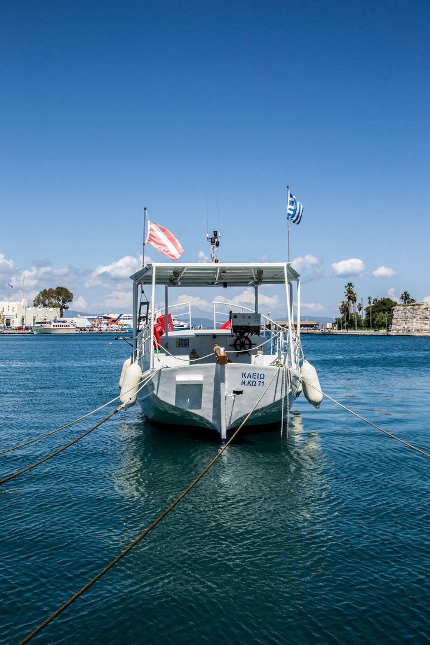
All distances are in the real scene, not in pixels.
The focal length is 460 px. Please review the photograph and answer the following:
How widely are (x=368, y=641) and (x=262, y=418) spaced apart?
739 cm

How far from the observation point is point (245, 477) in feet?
30.8

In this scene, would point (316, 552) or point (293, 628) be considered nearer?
point (293, 628)

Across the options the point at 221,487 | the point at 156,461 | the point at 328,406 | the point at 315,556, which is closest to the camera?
the point at 315,556

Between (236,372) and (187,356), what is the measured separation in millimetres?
3261

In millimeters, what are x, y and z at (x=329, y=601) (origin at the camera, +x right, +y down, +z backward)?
(1315, 3193, -5215)

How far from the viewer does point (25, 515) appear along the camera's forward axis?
7.60 metres

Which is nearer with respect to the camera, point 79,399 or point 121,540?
point 121,540

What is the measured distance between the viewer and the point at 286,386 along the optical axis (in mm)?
11328

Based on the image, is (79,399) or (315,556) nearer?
(315,556)

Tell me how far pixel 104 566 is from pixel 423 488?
6206 mm

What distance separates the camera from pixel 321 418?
53.6 feet

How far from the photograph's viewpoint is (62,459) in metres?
11.2

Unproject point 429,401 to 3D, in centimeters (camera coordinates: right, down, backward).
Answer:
(926, 339, -1967)

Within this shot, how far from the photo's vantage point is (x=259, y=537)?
264 inches

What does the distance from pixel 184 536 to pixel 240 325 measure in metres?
7.48

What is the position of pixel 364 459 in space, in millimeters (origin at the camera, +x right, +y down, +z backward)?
(3582, 3295, -10961)

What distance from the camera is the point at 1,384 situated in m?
26.4

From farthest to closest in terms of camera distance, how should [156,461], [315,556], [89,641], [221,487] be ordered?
1. [156,461]
2. [221,487]
3. [315,556]
4. [89,641]

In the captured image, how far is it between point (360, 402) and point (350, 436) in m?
6.32

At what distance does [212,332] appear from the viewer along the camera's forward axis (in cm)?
1523

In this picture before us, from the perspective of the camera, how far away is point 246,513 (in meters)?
7.55

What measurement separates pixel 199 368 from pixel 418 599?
254 inches
